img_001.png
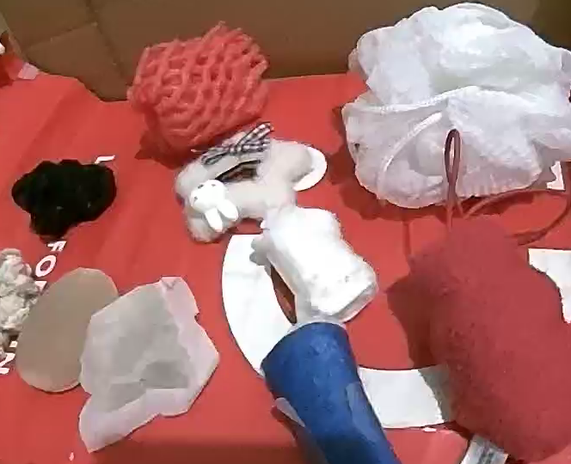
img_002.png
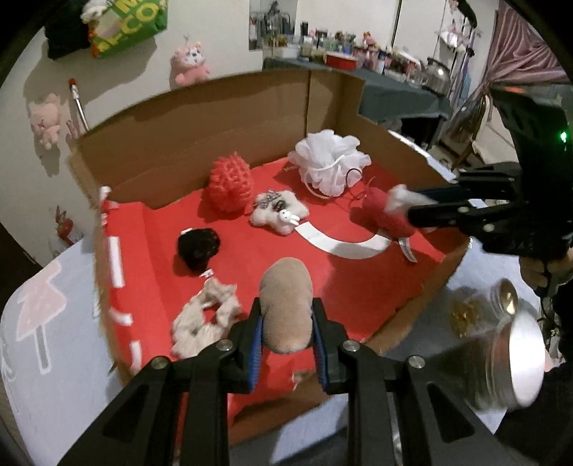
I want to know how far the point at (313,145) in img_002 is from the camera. 24.0 cm
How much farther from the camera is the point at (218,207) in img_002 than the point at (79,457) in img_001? 6.2 cm
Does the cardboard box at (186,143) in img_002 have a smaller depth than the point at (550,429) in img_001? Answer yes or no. no
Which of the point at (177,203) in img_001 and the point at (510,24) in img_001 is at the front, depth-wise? the point at (510,24) in img_001
